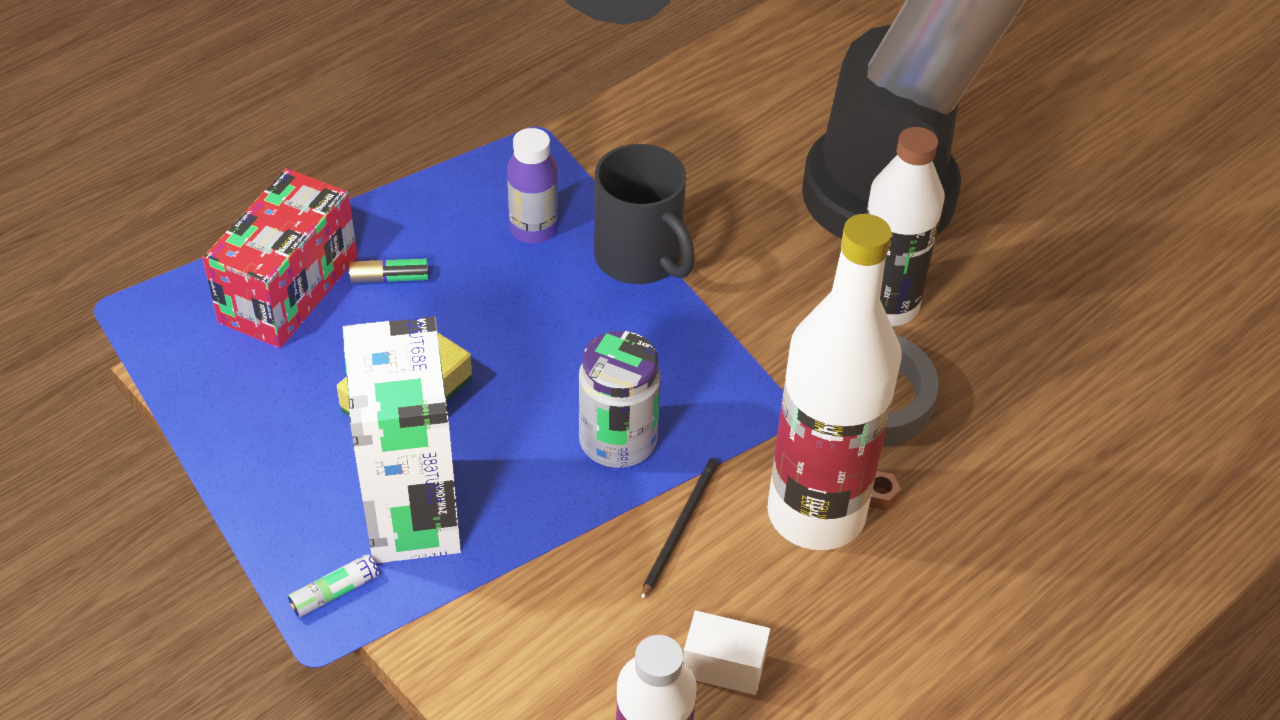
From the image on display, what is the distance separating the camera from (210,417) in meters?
1.346

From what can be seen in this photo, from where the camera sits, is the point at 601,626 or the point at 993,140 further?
the point at 993,140

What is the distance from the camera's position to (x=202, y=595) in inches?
81.55

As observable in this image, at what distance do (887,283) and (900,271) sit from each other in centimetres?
1.8

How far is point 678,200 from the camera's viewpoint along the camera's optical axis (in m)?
1.401

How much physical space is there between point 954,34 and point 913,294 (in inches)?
8.46

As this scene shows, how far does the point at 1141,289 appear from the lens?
1467mm

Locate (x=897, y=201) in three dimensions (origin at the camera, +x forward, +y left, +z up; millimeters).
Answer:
(1331, -201, 124)

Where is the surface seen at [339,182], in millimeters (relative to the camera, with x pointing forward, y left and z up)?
(2551, 451, 266)

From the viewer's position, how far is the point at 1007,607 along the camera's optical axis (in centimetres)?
125.2

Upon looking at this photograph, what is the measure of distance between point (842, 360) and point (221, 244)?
531 millimetres

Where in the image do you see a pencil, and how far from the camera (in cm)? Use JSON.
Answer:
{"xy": [679, 526], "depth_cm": 128.0}

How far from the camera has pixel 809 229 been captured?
1504 millimetres

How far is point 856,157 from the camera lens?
1.428 m

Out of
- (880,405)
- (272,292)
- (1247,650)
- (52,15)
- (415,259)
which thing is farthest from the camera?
(52,15)

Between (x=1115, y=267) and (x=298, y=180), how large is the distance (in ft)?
2.312

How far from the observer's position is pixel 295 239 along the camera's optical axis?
1.366 meters

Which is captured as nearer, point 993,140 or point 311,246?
point 311,246
